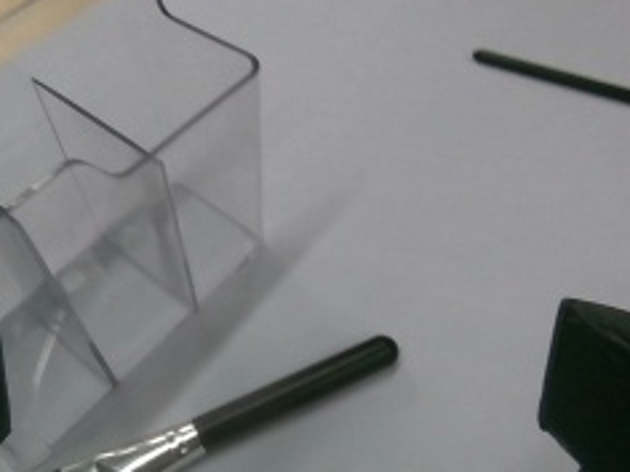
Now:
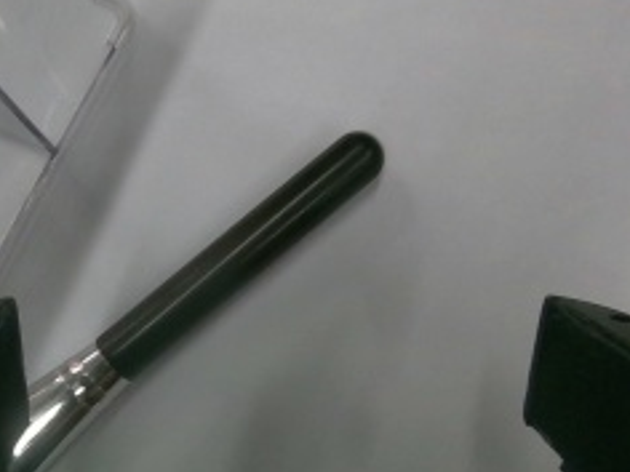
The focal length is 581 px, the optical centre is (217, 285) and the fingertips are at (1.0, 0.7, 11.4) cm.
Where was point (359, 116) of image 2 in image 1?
[389, 328]
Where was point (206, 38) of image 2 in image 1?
[304, 266]
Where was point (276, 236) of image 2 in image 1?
[321, 382]
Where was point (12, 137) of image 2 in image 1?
[175, 294]
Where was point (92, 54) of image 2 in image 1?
[233, 261]
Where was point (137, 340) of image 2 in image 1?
[218, 424]
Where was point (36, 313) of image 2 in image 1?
[155, 398]
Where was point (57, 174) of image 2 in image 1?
[192, 321]
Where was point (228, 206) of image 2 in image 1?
[295, 363]
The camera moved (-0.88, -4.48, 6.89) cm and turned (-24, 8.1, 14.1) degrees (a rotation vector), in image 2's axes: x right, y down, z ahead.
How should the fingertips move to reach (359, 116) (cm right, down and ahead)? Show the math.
Match in image 1: (389, 328)
Lens distortion: small
Corrected for the turn = (389, 328) rotated by (24, -8.1, -14.1) degrees = (286, 45)
Shift in x = 286 − 359 = -73 px
Pixels from centre = 286 − 217 = 69 px
Depth = (focal length × move right − pixels from centre × move ahead) / shift = (581 × (-0.88) − 69 × 6.89) / (-73) = (-511.28 − 475.41) / (-73) = -986.69 / (-73) = 13.5 cm
Right of the camera = (x − centre x) × depth / focal length = (359 − 217) × 13.5 / 581 = 3.3 cm
Down from the camera = (y − centre y) × depth / focal length = (116 − 285) × 13.5 / 581 = -3.9 cm
From the fingertips = (right, down, depth) − fingertips = (3.3, -3.9, 13.5) − (1.0, 0.7, 11.4) = (2.3, -4.6, 2.1) cm
Is that point where the fingertips would close? no
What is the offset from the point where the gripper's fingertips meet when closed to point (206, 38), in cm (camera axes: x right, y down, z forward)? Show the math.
Match in image 1: (304, 266)
Lens distortion: small
Corrected for the turn = (304, 266) rotated by (24, -8.1, -14.1) degrees = (186, -6)
Shift in y = -6 − 38 = -44 px
Pixels from centre = -6 − 285 = -291 px
Depth = (focal length × move down − pixels from centre × move ahead) / shift = (581 × (-4.48) − (-291) × 6.89) / (-44) = (-2602.88 − (-2004.99)) / (-44) = -597.89 / (-44) = 13.6 cm
Right of the camera = (x − centre x) × depth / focal length = (206 − 217) × 13.6 / 581 = -0.3 cm
Down from the camera = (y − centre y) × depth / focal length = (38 − 285) × 13.6 / 581 = -5.8 cm
From the fingertips = (right, down, depth) − fingertips = (-0.3, -5.8, 13.6) − (1.0, 0.7, 11.4) = (-1.3, -6.5, 2.2) cm
Is that point where the fingertips would close? no
